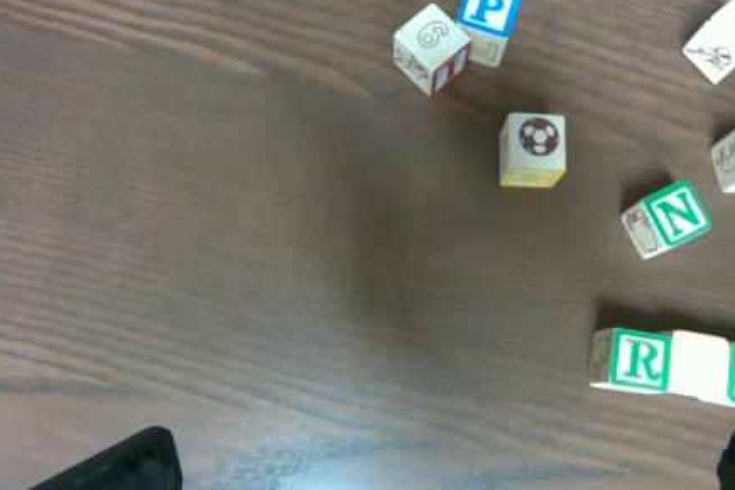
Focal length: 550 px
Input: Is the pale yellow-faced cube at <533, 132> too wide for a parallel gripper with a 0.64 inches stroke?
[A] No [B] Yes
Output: B
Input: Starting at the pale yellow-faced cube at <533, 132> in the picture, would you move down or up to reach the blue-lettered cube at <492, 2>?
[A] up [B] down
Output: A
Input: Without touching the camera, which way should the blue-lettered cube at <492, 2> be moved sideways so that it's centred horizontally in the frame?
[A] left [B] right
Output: A
